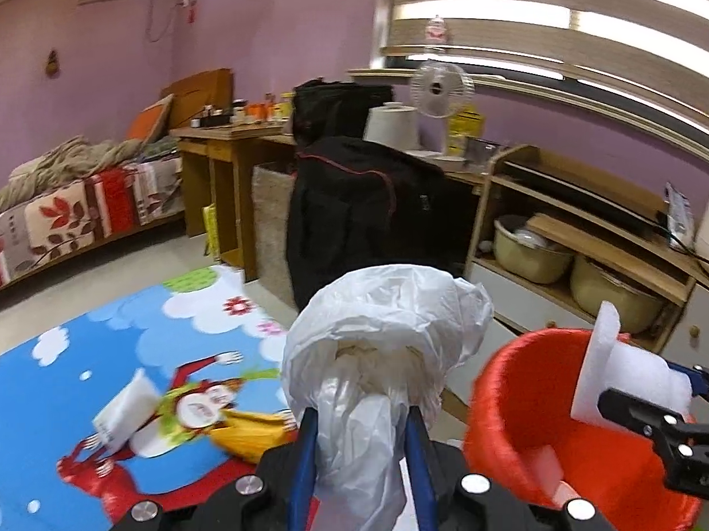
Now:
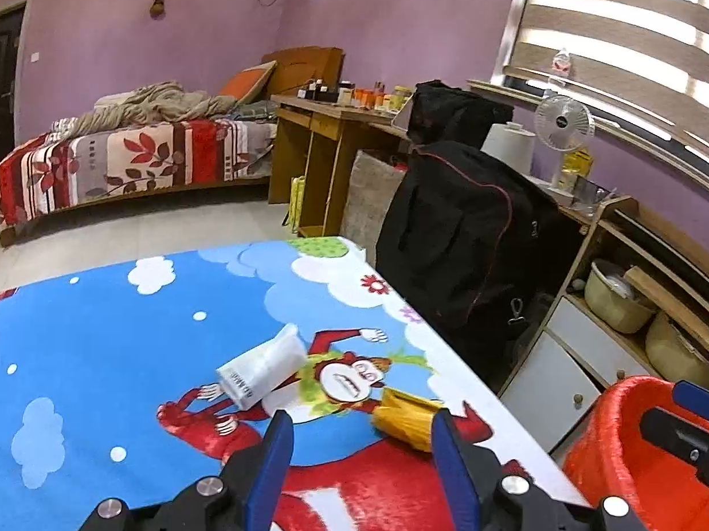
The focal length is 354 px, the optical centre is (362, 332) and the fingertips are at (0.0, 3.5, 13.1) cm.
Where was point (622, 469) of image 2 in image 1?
[501, 444]
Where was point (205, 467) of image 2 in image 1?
[92, 506]
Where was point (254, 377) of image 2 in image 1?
[113, 423]
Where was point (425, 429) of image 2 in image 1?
[258, 444]
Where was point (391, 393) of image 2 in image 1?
[225, 414]
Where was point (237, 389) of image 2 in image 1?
[103, 436]
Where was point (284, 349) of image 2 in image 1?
[134, 393]
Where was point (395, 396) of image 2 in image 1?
[229, 416]
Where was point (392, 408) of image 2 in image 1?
[226, 428]
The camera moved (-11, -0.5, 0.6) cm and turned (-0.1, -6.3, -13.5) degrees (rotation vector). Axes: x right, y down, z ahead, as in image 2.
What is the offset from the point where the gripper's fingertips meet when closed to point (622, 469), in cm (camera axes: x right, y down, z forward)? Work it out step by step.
In image 1: (501, 444)
Lens distortion: too large to triangulate
Estimated depth ≈ 21.9 cm
Right of the camera ≈ 21.6 cm
Down from the camera ≈ 11.4 cm
From the fingertips = (right, down, depth) - fingertips = (21.6, 11.4, 21.9) - (0.0, 3.5, 13.1) = (21.6, 7.9, 8.8) cm
Is that point where the fingertips would close? no
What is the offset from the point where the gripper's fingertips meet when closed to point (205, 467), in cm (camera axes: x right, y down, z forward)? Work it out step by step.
In image 1: (92, 506)
Lens distortion: too large to triangulate
Estimated depth ≈ 20.5 cm
Right of the camera ≈ -10.4 cm
Down from the camera ≈ 8.9 cm
From the fingertips = (right, down, depth) - fingertips = (-10.4, 8.9, 20.5) - (0.0, 3.5, 13.1) = (-10.4, 5.4, 7.4) cm
Is that point where the fingertips would close? no
